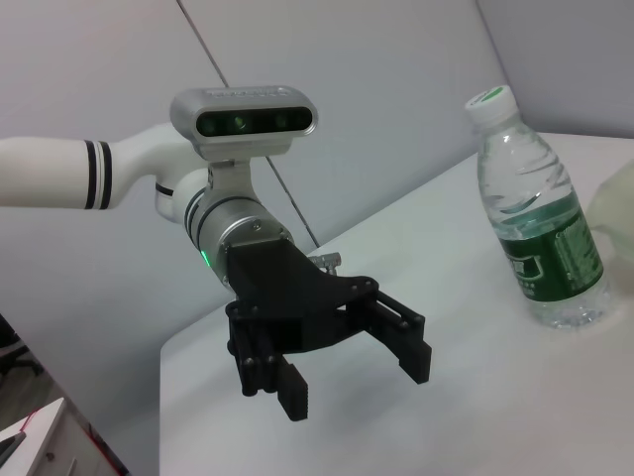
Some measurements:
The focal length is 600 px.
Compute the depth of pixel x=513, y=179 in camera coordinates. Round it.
The camera is 16 inches from pixel x=513, y=179.
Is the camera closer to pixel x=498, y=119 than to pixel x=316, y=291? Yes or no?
no
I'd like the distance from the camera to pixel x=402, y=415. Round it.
I'd say 18 inches.
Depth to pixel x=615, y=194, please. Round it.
Roughly 19 inches.
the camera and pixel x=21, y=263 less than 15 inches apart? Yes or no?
no
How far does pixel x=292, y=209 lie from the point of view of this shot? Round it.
Roughly 34 inches from the viewpoint.
